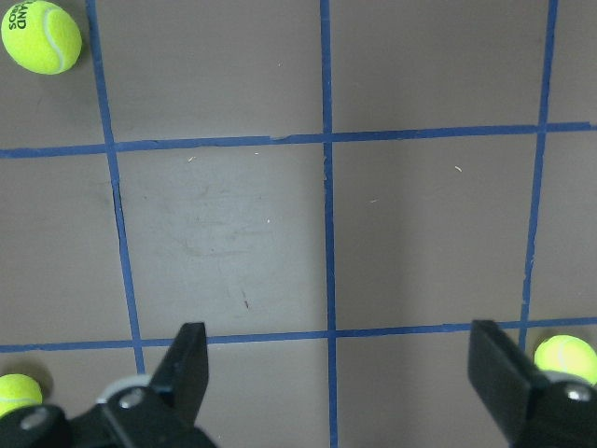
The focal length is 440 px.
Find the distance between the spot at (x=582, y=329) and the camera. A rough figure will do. 21 inches
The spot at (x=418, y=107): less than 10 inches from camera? No
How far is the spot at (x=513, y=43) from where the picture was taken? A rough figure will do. 18 inches
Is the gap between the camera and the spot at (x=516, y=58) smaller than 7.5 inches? No
